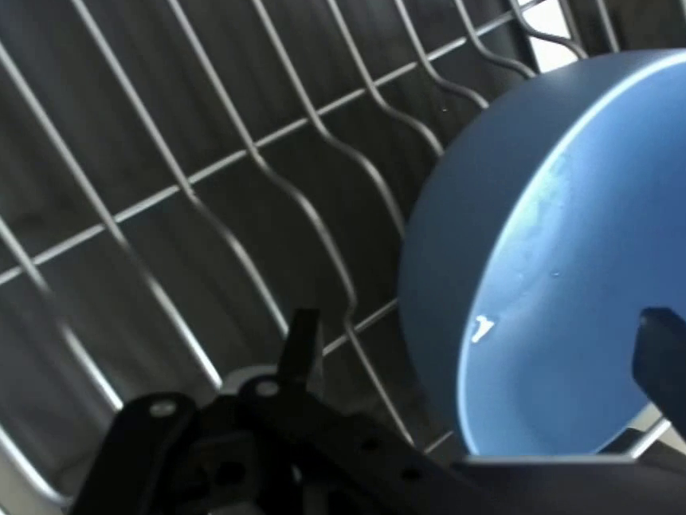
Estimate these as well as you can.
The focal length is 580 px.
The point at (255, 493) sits 11.6 centimeters from the camera.
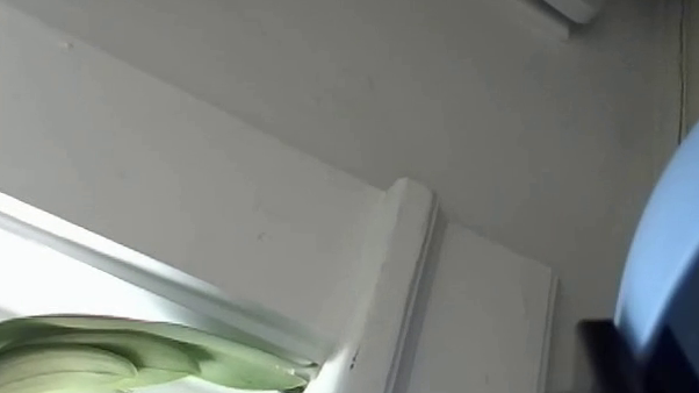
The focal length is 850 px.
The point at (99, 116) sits 37.0 centimeters from the camera.
